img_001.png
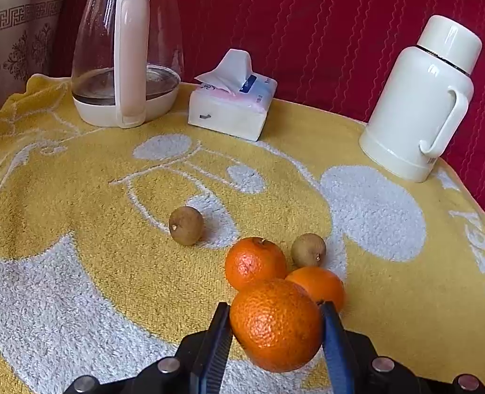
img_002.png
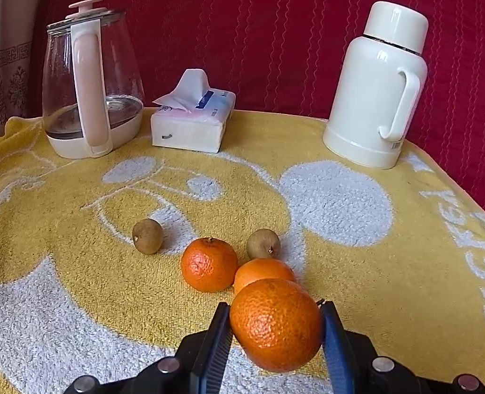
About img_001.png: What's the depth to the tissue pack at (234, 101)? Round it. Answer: 32 cm
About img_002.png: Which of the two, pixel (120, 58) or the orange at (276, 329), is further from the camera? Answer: pixel (120, 58)
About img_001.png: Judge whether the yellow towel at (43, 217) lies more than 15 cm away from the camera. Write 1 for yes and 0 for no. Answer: 1
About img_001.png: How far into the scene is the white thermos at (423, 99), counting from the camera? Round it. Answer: 31 cm
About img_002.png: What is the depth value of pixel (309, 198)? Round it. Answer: 30 cm
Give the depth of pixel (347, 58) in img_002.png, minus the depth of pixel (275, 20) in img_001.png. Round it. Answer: -29 cm
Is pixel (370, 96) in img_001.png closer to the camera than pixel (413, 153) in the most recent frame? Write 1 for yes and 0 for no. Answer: 0
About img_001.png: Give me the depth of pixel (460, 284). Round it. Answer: 22 cm
